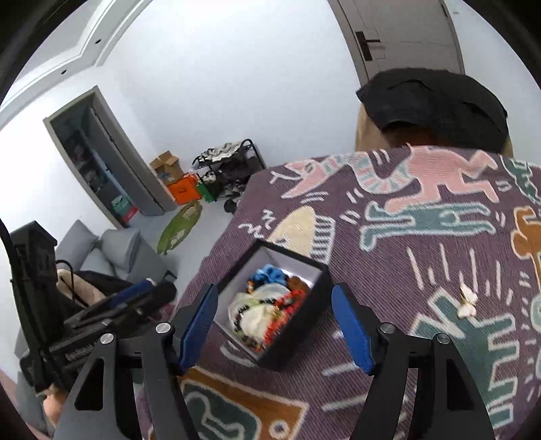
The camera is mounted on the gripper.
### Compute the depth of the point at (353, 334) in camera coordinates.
8.0 cm.

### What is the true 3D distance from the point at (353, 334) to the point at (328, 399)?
13.9 cm.

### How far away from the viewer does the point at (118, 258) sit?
119.9 cm.

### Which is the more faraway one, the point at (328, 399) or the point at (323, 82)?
The point at (323, 82).

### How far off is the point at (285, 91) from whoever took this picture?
132.8 cm.

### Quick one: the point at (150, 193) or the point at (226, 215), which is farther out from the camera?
The point at (150, 193).

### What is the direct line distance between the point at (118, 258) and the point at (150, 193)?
153.6 cm.

